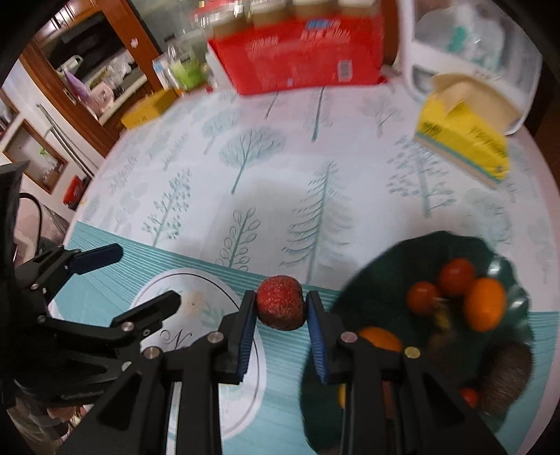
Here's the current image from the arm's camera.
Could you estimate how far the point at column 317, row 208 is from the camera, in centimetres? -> 21.5 cm
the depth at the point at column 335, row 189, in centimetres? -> 21.9 cm
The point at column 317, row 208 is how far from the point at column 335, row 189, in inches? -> 1.2 in
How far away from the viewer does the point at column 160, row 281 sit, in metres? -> 0.227 m
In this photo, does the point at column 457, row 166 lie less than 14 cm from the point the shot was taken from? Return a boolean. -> False
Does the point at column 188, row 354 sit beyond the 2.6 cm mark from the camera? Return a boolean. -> True
